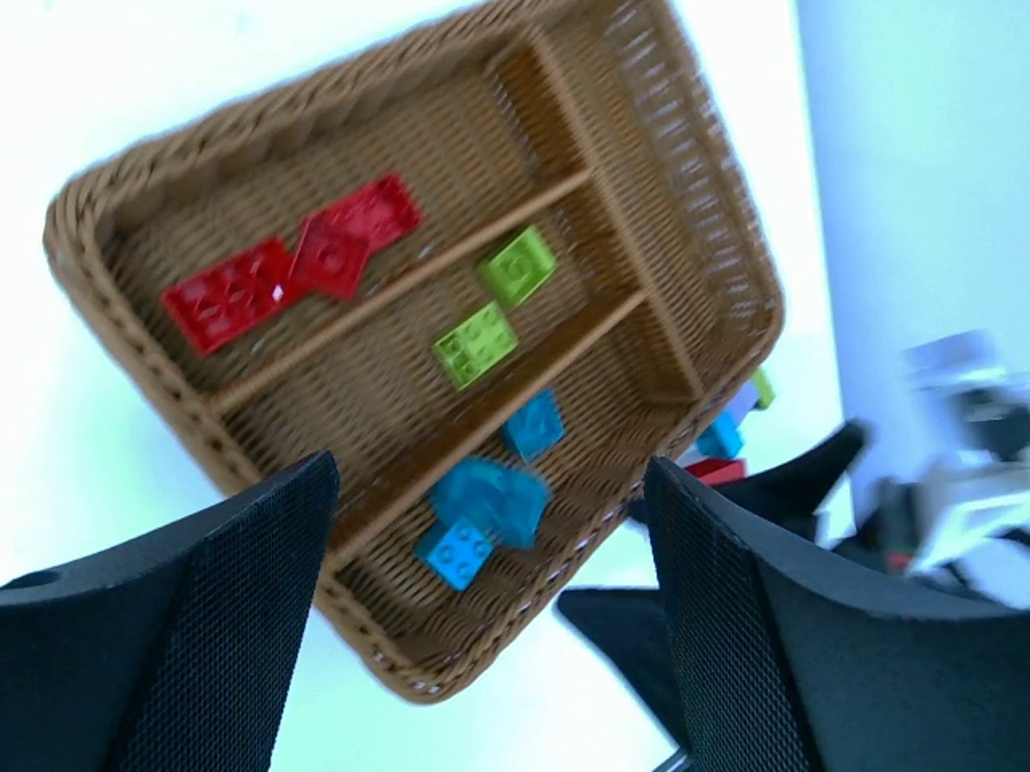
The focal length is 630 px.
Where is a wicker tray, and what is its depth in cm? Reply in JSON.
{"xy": [559, 116], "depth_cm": 37.2}
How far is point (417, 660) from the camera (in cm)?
33.1
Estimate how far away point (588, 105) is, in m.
0.439
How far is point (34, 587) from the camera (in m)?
0.070
